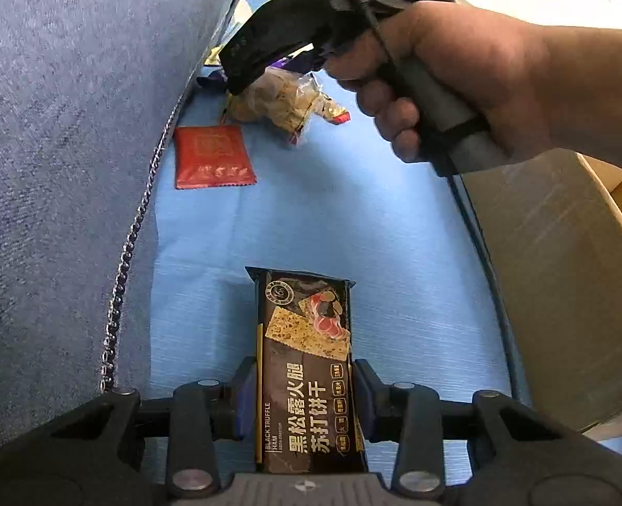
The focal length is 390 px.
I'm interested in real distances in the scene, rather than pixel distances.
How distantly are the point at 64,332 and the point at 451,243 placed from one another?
306 millimetres

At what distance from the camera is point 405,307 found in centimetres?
25.5

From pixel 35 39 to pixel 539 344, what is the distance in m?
0.34

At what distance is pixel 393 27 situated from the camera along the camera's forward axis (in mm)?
158

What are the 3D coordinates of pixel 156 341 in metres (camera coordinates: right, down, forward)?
(-0.077, 0.043, 0.178)

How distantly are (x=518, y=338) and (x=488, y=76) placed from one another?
0.727 feet

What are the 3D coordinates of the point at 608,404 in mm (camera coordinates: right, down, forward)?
(198, 96, 185)

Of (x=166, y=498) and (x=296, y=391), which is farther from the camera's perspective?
(x=296, y=391)

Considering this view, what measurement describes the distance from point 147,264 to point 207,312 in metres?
0.04

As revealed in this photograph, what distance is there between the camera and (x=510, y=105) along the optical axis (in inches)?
5.88

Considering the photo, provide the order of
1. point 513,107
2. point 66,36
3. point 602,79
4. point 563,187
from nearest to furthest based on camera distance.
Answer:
point 66,36, point 602,79, point 513,107, point 563,187

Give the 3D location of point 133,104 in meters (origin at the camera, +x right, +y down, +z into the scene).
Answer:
(-0.071, -0.061, 0.136)

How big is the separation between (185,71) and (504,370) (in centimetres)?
31.8

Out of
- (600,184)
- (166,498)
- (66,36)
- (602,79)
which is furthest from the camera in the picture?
(600,184)

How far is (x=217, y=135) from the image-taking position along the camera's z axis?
28.8 cm

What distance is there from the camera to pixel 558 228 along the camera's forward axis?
0.861 feet

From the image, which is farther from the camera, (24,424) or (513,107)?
(513,107)

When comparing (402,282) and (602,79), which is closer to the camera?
(602,79)

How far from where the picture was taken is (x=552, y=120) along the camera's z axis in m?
0.14

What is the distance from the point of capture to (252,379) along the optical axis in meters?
0.13

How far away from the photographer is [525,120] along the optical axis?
149 millimetres

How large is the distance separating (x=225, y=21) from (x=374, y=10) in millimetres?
354

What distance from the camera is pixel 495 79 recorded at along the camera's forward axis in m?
0.14
